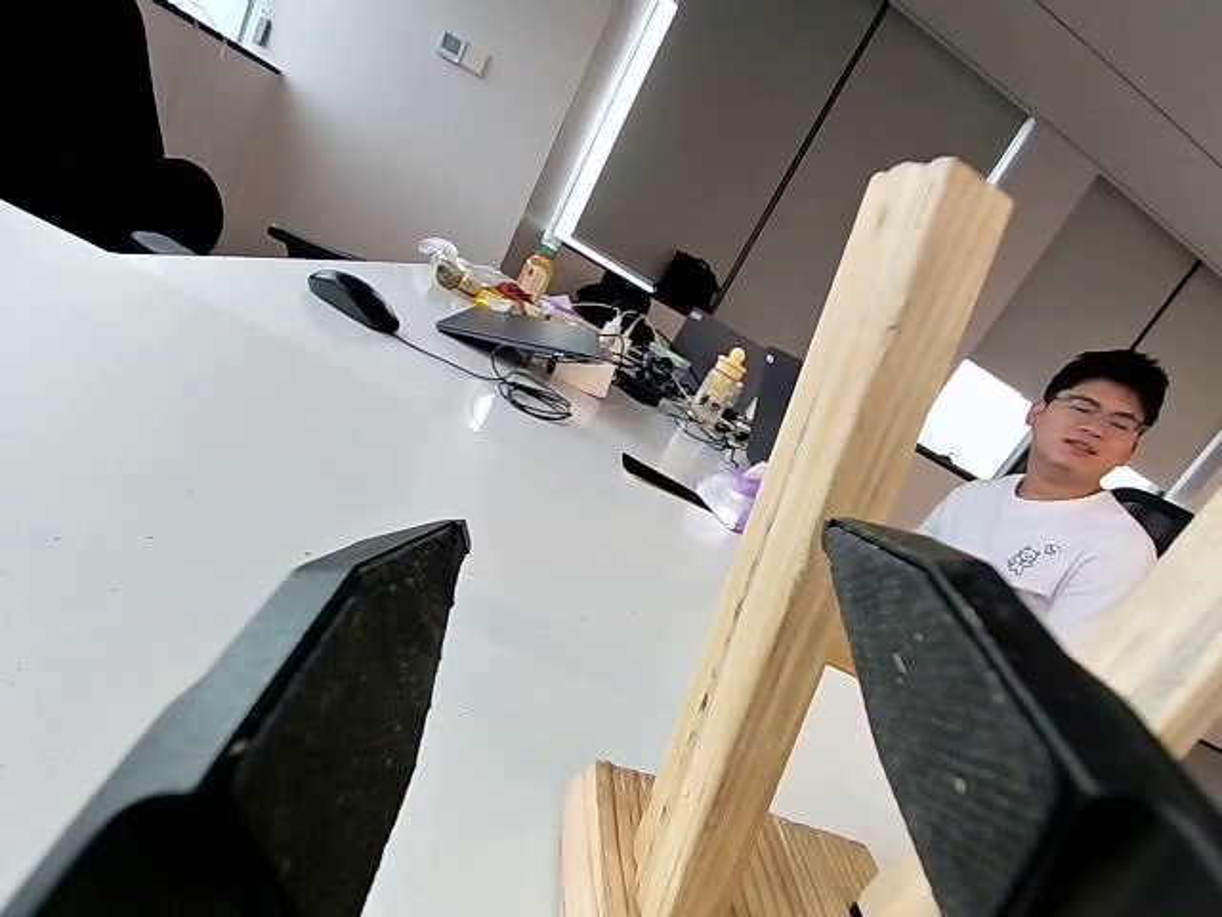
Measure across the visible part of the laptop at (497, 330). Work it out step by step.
True span ≈ 23.4 cm
Endpoints: (440, 321), (599, 348)
Span in pixels = √((599 − 440)² + (348 − 321)²) = 161 px
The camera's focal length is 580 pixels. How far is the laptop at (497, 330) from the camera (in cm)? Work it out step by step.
Depth = focal length × true span ÷ span in pixels = 580 × 23.4 ÷ 161 = 84.3 cm
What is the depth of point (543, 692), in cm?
27.0
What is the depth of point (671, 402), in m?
1.36
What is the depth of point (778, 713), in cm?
16.1
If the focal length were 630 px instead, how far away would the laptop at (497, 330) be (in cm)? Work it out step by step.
Depth = focal length × true span ÷ span in pixels = 630 × 23.4 ÷ 161 = 91.6 cm
